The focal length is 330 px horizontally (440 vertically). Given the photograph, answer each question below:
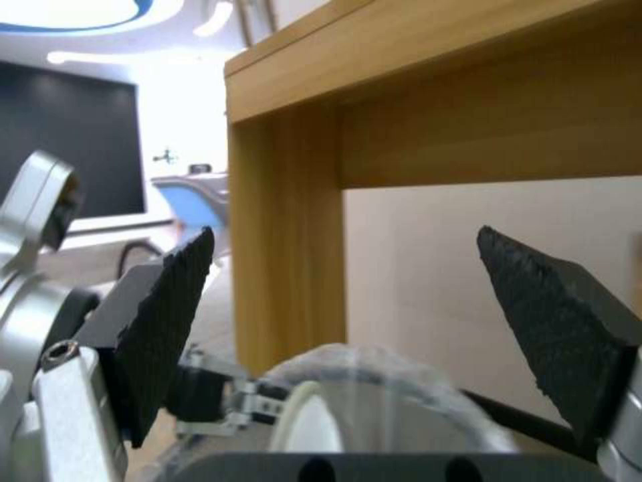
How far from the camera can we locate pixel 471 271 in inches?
36.89

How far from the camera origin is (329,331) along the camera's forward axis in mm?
885
